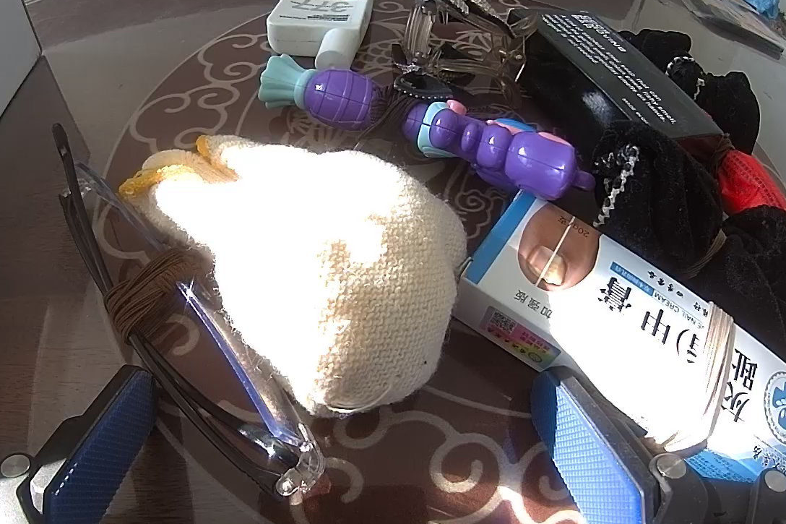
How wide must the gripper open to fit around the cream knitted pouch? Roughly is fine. Looks like 53 mm.
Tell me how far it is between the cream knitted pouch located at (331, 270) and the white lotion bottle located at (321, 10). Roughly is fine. Just about 171 mm.
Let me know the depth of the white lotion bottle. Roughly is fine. Depth: 206 mm.
